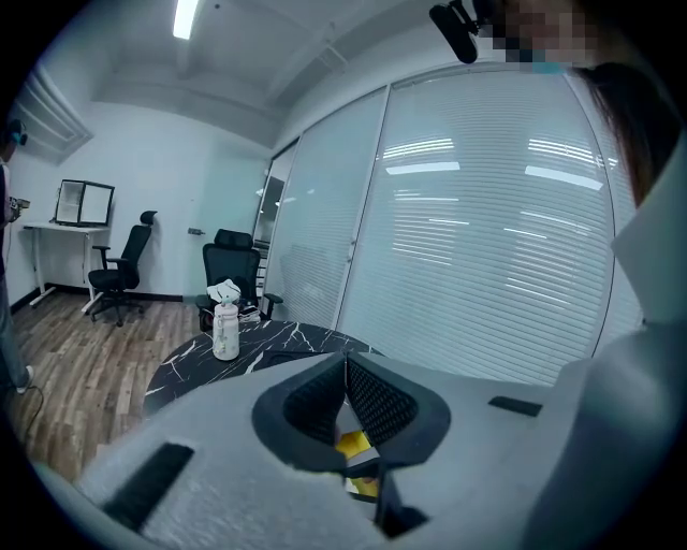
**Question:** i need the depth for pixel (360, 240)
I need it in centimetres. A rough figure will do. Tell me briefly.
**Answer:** The distance from the camera to pixel (360, 240) is 83 cm.

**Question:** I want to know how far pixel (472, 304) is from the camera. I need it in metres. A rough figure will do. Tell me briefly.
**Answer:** The distance between the lens and pixel (472, 304) is 0.48 m.

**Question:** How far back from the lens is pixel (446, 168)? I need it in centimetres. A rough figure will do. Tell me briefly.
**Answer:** The camera sees pixel (446, 168) at a depth of 56 cm.

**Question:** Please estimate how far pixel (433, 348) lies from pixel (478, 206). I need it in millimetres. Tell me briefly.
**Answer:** Pixel (433, 348) and pixel (478, 206) sit about 576 mm from each other.

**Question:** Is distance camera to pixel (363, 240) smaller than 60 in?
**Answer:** yes

